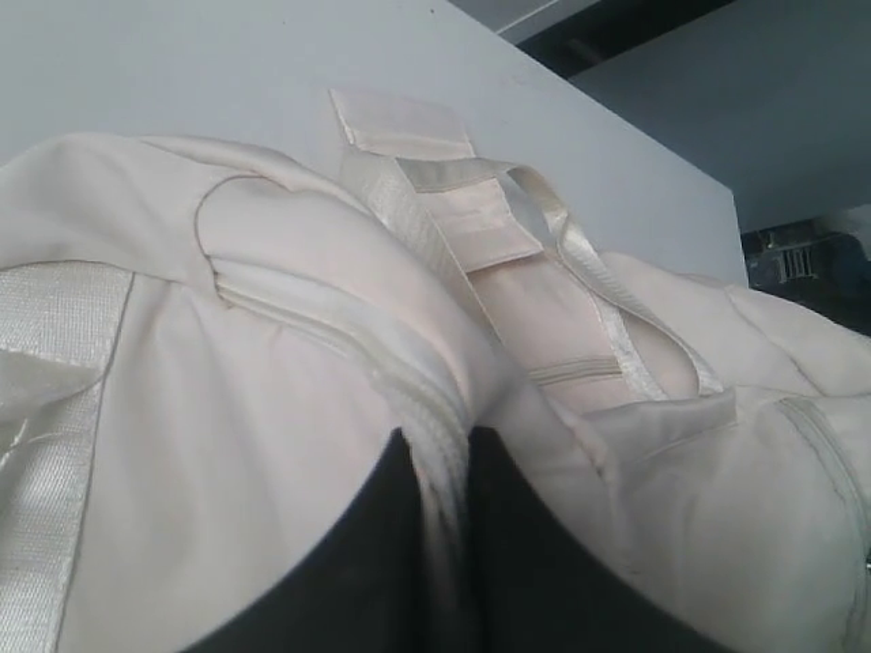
The side-to-side move that centers the gripper on the strap at <61, 312> is 0.12 m to the left.
Along the tool axis, the strap at <61, 312> sits beyond the tool tip by 0.10 m.
